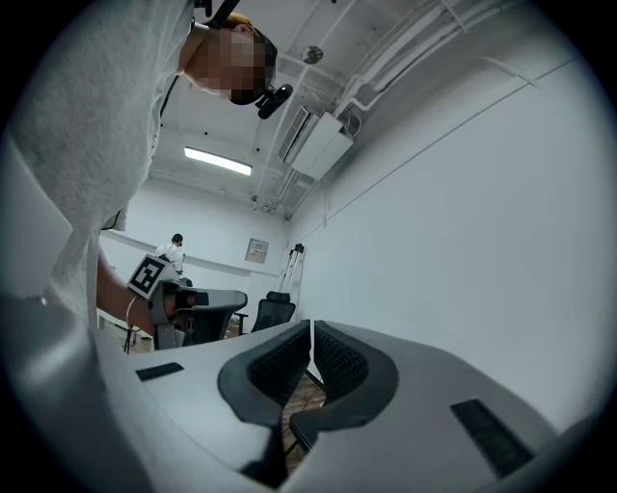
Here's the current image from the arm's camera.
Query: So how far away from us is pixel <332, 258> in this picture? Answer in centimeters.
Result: Along the camera's viewing axis, pixel <332, 258> is 177.6 cm out.
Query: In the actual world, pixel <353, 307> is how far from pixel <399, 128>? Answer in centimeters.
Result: A straight line from pixel <353, 307> to pixel <399, 128> would be 187.7 cm long.
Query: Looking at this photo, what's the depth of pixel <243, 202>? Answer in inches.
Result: From the lens, pixel <243, 202> is about 134.8 in away.
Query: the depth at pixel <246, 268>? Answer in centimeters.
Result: Pixel <246, 268> is at a depth of 312.1 cm.
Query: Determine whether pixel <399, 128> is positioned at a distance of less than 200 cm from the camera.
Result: Yes.
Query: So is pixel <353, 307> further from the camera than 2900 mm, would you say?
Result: No.
